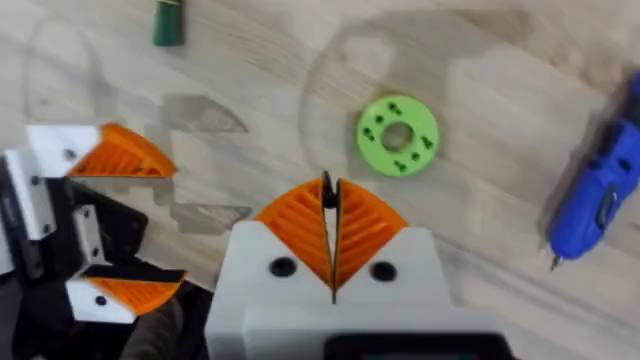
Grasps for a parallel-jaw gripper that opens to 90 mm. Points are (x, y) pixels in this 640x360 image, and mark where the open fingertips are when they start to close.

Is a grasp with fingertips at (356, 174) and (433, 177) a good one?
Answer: No

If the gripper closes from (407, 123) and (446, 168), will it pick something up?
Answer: No

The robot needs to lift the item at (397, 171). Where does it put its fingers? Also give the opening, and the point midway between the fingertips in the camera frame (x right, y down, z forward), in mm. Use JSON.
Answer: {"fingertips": [[354, 119], [436, 113]], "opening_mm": 90, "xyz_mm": [79, -65, 408]}

